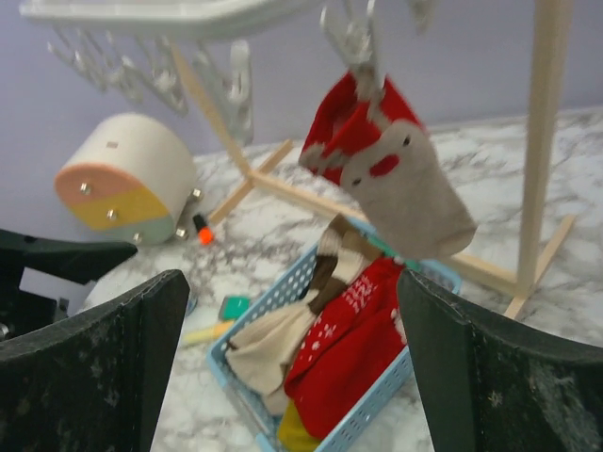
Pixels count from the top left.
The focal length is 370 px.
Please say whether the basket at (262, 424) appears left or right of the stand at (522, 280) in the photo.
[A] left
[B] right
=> A
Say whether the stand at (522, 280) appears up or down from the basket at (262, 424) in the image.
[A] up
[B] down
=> A
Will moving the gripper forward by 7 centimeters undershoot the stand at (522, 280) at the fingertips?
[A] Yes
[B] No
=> A
